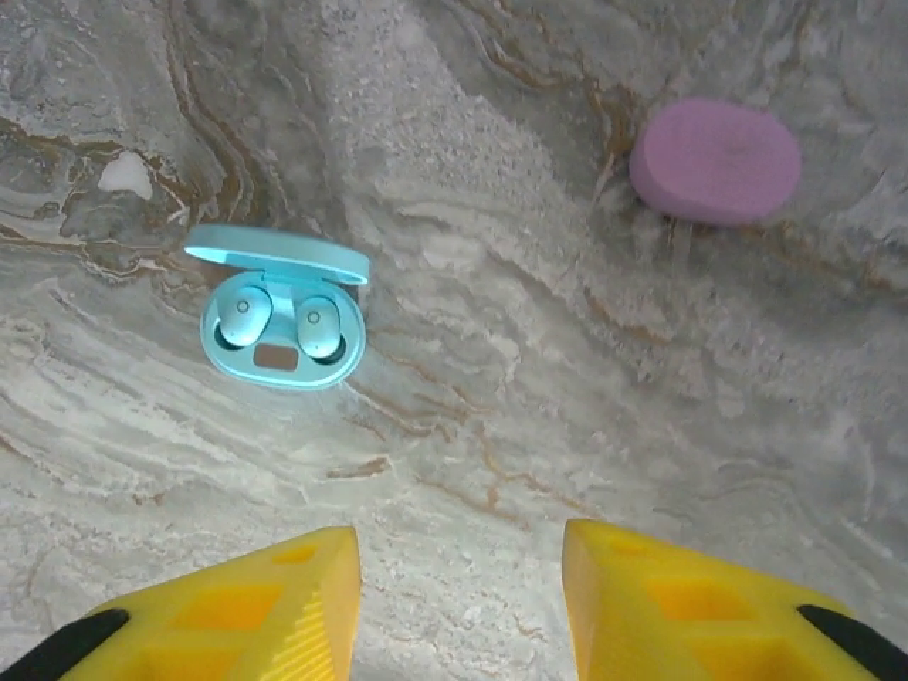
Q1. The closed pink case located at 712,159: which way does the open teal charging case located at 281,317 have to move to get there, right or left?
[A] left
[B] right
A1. B

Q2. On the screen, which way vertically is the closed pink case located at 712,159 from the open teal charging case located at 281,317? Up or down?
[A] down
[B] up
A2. B

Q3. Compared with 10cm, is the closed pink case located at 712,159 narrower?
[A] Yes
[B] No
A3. A

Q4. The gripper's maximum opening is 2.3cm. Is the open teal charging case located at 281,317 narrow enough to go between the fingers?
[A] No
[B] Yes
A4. A

